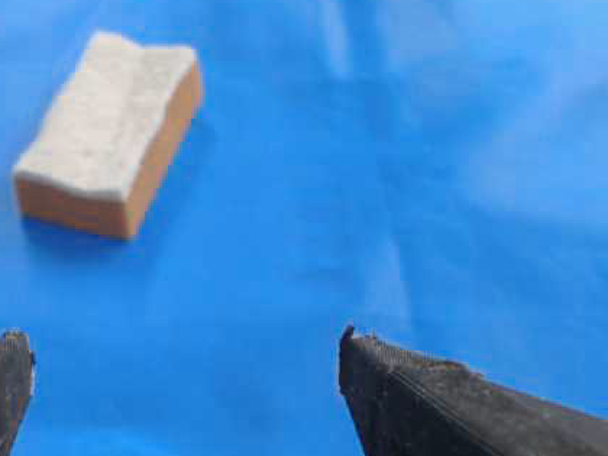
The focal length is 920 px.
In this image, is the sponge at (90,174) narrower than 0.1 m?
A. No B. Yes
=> B. Yes
